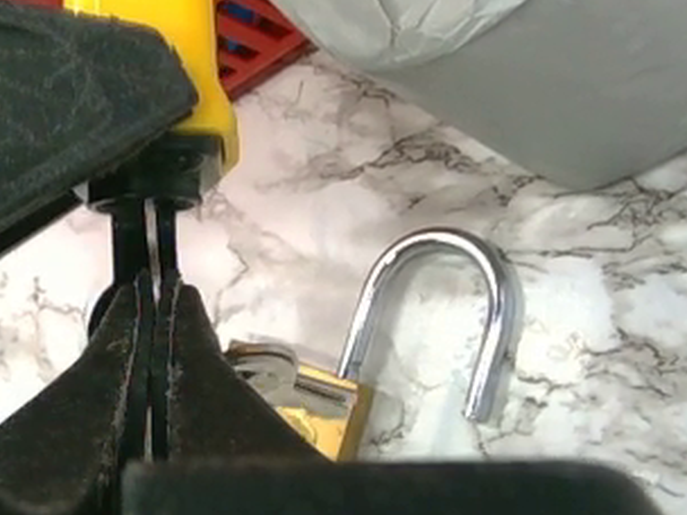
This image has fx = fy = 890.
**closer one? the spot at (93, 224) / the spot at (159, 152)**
the spot at (159, 152)

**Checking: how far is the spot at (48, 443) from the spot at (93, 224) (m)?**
roughly 0.387 meters

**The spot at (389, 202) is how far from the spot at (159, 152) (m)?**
roughly 0.213 meters

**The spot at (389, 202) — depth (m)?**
roughly 0.341 meters

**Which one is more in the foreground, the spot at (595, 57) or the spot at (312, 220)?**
the spot at (595, 57)

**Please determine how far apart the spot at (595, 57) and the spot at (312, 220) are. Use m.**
roughly 0.162 meters

